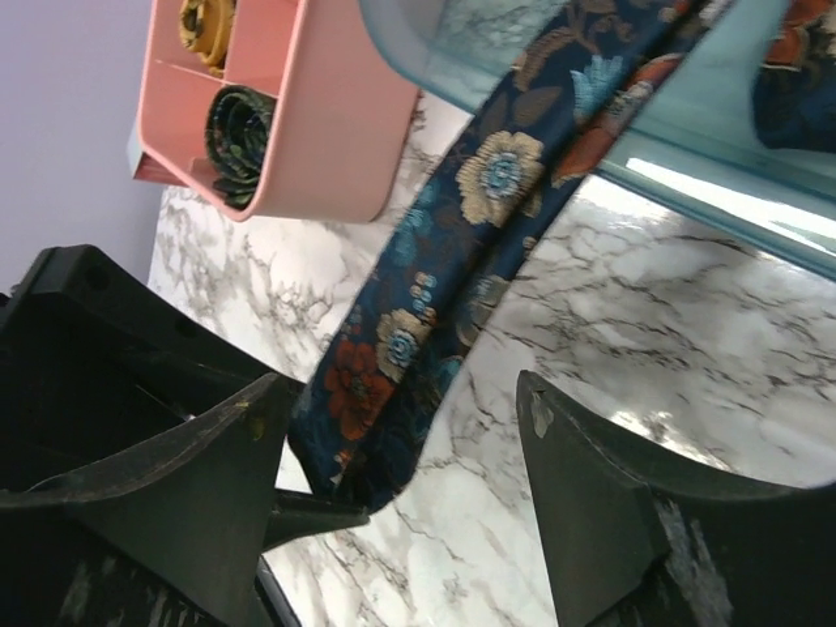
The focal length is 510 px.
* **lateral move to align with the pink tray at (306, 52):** left 1.7 inches
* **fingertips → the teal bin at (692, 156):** 3.7 inches
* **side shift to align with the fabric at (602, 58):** right 1.9 inches
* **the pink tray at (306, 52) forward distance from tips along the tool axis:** 6.1 inches
